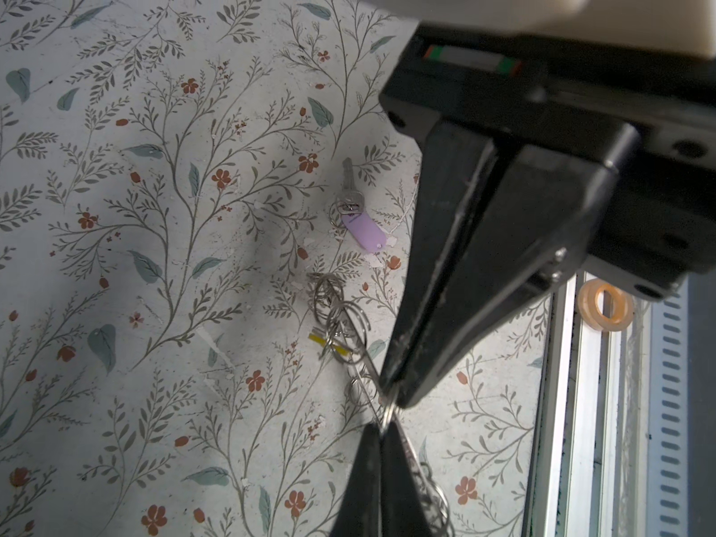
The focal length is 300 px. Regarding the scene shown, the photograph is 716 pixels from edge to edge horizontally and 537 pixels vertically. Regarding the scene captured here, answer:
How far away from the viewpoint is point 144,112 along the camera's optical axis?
28.1 cm

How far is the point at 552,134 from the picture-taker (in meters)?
0.069

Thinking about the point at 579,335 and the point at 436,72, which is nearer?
the point at 436,72

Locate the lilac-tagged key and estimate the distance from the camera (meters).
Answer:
(361, 223), 0.265 meters

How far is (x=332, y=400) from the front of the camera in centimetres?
24.4

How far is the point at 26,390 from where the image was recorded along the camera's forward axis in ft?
0.770

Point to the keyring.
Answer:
[344, 326]

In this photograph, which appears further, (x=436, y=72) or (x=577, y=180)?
(x=436, y=72)

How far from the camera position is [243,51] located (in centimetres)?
29.9

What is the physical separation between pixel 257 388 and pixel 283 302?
6.5cm

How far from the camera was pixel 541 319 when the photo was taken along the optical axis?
0.875 feet

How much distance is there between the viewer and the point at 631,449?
248 millimetres

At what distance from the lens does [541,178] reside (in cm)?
7.0

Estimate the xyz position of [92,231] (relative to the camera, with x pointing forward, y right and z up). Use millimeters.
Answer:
(259, -213, 28)

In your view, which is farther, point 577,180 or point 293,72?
point 293,72

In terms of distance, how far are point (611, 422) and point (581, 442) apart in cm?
3.4

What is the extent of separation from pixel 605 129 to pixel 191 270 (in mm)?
273

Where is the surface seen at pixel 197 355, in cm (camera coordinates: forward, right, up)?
(24.5, -12.4, -6.3)

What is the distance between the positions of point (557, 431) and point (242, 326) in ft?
0.920
